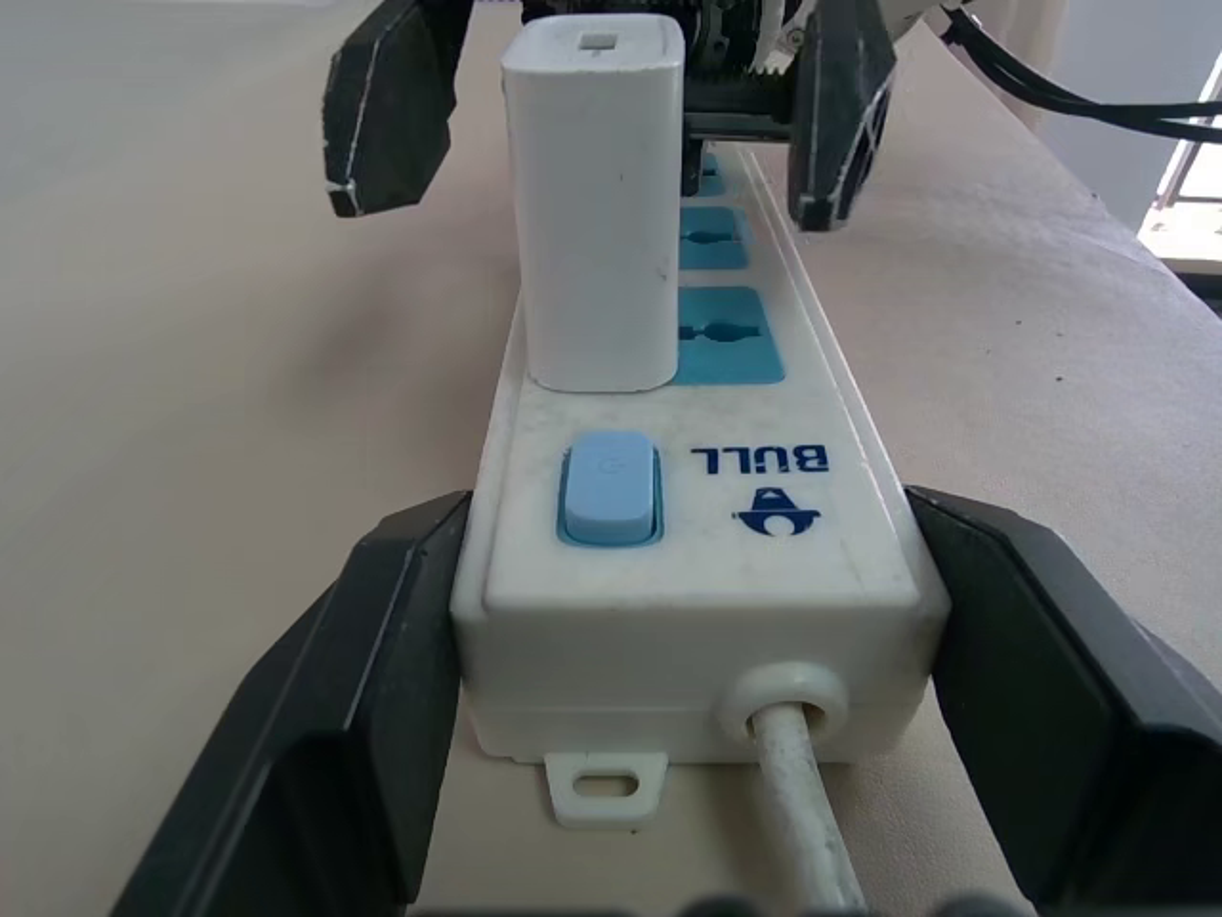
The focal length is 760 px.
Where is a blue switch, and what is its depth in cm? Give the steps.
Position in the image: (606, 488)
Opposite edges: (560, 489), (659, 489)
Span in pixels = 659 - 560 = 99 px
Actual span ≈ 1.2 cm
Distance = focal length · actual span / span in pixels = 760 · 1.2 / 99 = 9.2 cm
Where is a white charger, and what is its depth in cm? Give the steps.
Position in the image: (594, 199)
Opposite edges: (514, 203), (678, 203)
Span in pixels = 678 - 514 = 164 px
Actual span ≈ 2.2 cm
Distance = focal length · actual span / span in pixels = 760 · 2.2 / 164 = 10.2 cm
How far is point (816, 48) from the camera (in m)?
0.110
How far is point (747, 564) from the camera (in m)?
0.088
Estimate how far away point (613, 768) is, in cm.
10.0
